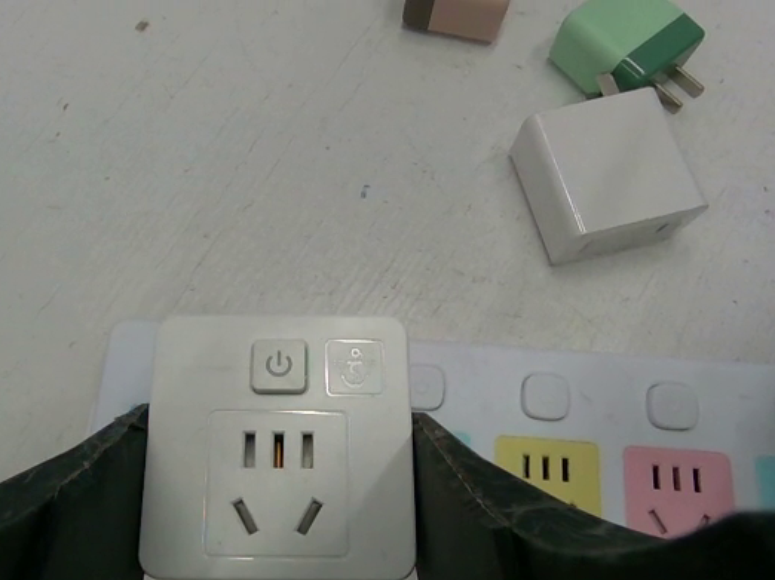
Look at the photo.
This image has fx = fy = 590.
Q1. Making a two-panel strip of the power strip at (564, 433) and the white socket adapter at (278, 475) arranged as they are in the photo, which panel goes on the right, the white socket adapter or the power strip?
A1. The power strip

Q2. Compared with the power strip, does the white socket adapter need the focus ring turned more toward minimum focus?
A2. Yes

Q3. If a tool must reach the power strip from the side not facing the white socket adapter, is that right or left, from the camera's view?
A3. Right

